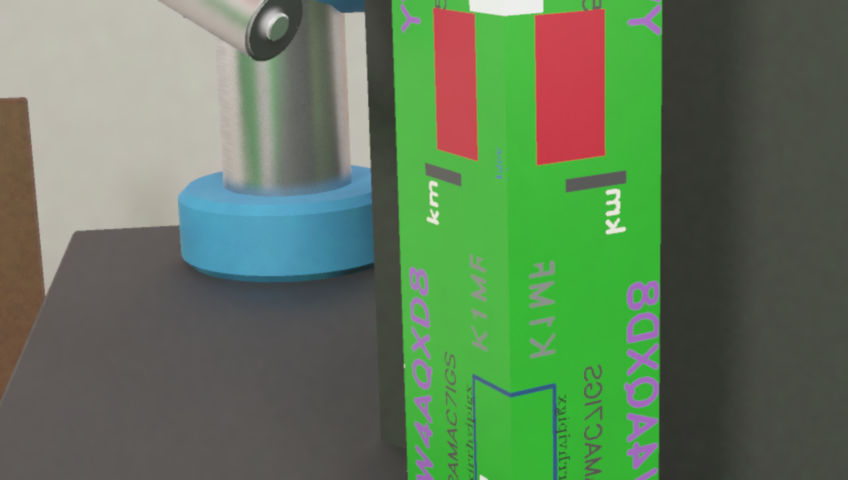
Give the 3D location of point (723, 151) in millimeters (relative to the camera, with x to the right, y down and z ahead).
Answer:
(74, -22, 392)

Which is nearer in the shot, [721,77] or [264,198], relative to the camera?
[721,77]

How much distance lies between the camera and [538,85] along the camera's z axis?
0.314m

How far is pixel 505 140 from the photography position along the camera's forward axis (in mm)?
313

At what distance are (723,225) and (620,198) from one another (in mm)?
75

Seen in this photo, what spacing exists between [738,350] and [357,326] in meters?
0.253

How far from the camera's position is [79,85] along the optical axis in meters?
3.799

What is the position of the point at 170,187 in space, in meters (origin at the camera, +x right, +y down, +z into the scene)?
(-0.603, -0.125, 3.752)

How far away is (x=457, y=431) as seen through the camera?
1.143 ft

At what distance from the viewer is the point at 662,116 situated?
403mm

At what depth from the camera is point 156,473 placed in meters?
0.486

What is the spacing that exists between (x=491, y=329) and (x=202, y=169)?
11.215 ft

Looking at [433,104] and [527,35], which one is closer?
[527,35]

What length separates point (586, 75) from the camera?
319 millimetres

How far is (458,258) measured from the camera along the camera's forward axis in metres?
0.337

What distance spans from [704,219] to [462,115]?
0.099 meters

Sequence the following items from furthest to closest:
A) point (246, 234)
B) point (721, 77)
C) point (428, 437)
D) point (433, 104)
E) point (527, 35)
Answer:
point (246, 234), point (721, 77), point (428, 437), point (433, 104), point (527, 35)

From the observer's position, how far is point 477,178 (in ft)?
1.066

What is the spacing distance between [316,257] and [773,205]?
0.336 m

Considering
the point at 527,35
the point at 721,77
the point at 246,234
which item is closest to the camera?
the point at 527,35

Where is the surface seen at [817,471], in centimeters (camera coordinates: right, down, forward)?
(9.7, 5.7, 39.1)

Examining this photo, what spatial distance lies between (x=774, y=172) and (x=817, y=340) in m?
0.042

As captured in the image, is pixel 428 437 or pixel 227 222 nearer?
pixel 428 437
